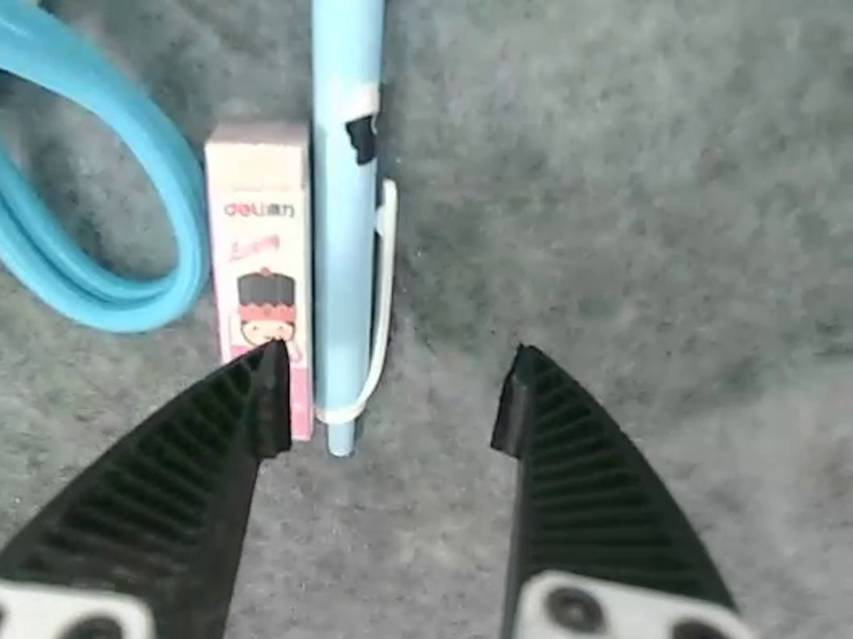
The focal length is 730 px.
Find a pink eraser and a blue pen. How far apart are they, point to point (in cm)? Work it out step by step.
Pink eraser: pixel (258, 235), depth ~ 12.2 cm
Blue pen: pixel (350, 57), depth ~ 11.6 cm
Gap across the image ~ 3.2 cm
Depth gap = 12.2 - 11.6 = 0.6 cm
Distance = sqrt(gap across the image**2 + depth gap**2) = sqrt(3.2**2 + 0.6**2) = 3.3 cm
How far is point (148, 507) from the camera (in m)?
0.091
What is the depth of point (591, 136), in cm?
12.7
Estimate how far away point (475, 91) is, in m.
0.125
